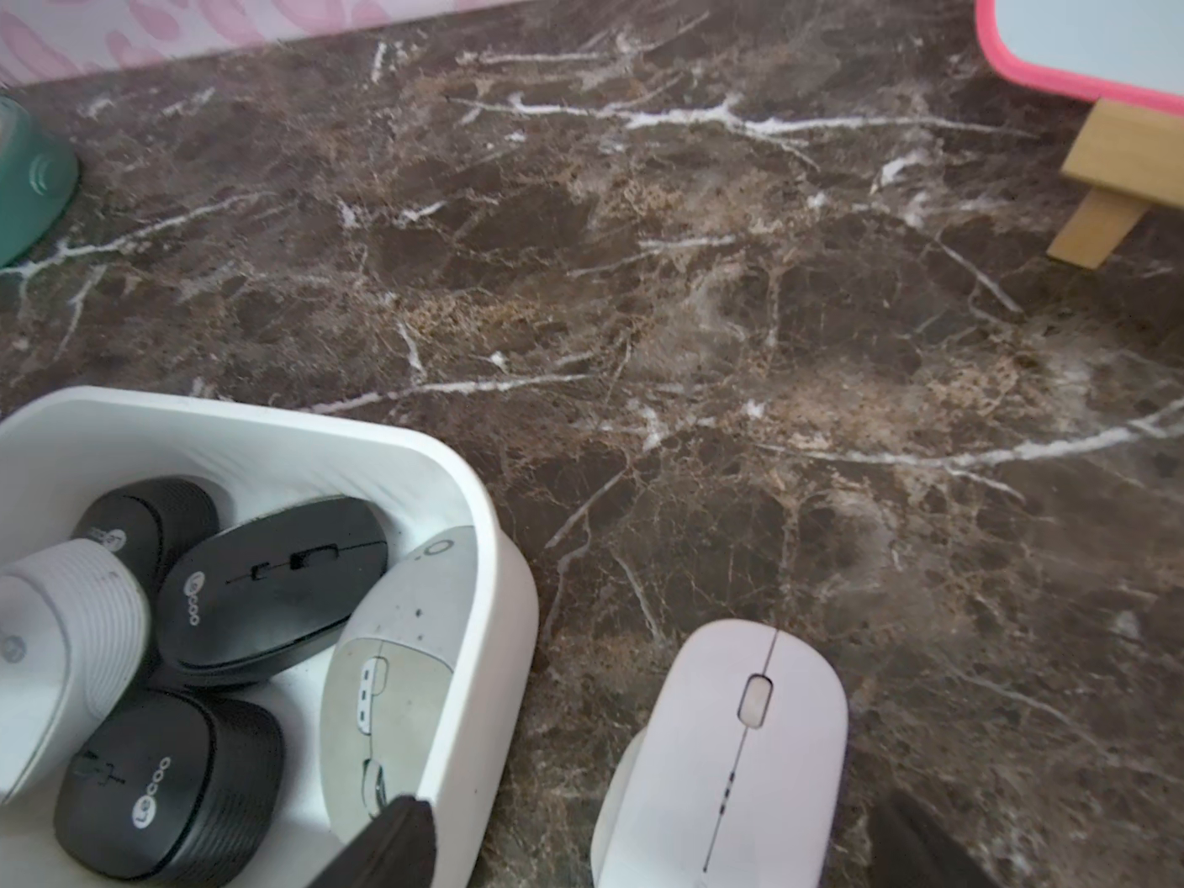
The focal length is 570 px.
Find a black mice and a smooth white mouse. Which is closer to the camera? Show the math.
Black mice: pixel (263, 590), depth ≈ 21.6 cm
Smooth white mouse: pixel (723, 790), depth ≈ 15.8 cm
Depths: 15.8 < 21.6
Answer: smooth white mouse
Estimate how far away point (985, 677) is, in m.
0.18
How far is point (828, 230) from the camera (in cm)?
25.6
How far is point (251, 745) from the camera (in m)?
0.20
